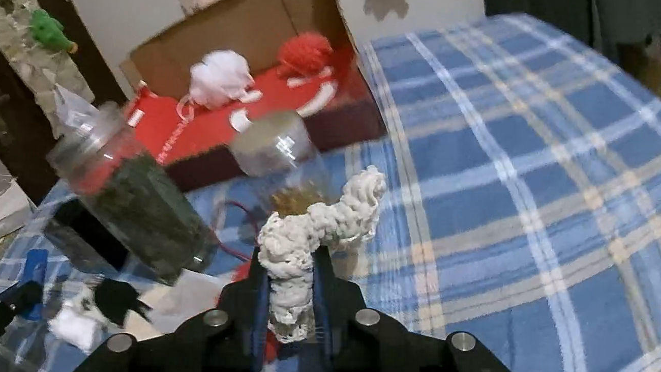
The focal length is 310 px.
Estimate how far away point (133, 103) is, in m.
0.46
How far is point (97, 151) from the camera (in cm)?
14.8
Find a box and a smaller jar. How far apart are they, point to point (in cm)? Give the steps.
Box: pixel (249, 23), depth ≈ 42.9 cm
Smaller jar: pixel (275, 151), depth ≈ 14.8 cm
Offset across the image ≈ 22.4 cm
Depth offset = 42.9 - 14.8 = 28.1 cm
Straight-line distance = √(offset across the image² + depth offset²) = √(22.4² + 28.1²) = 35.9 cm
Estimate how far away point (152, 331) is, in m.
0.17
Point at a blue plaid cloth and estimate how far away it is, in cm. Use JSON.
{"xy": [538, 225], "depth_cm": 12.8}
